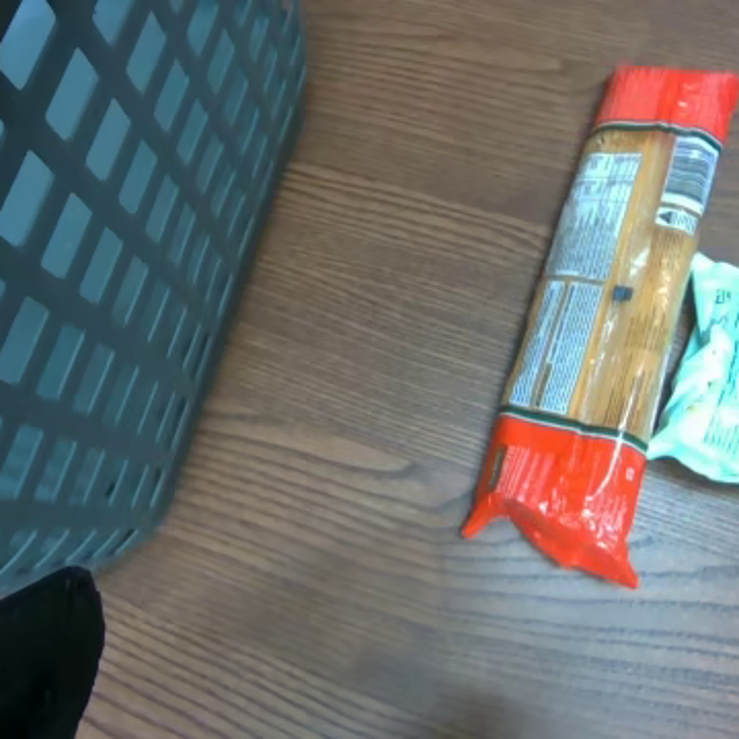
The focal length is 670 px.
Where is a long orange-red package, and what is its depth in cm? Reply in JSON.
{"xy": [567, 454], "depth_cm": 32.9}
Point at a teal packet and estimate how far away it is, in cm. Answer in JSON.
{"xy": [735, 430], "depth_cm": 33.4}
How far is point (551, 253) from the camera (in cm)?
38.0
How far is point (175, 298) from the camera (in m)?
0.303
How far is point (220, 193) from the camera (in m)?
0.324
